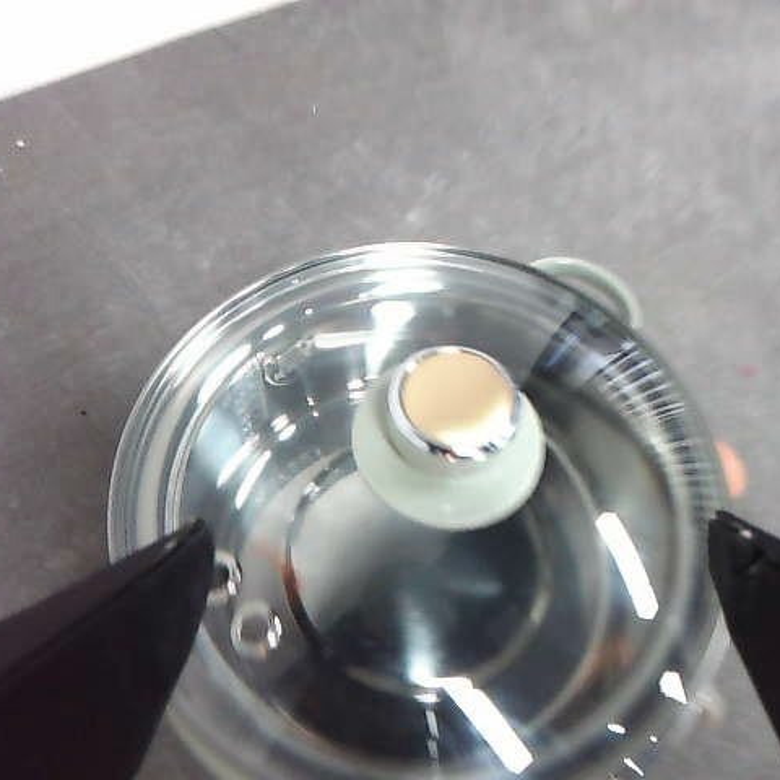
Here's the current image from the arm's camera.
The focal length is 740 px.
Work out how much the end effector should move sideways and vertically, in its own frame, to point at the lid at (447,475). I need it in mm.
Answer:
5 millimetres left, then 42 millimetres down.
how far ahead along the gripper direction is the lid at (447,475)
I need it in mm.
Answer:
Roughly 107 millimetres.
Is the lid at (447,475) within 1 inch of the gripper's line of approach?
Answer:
No.
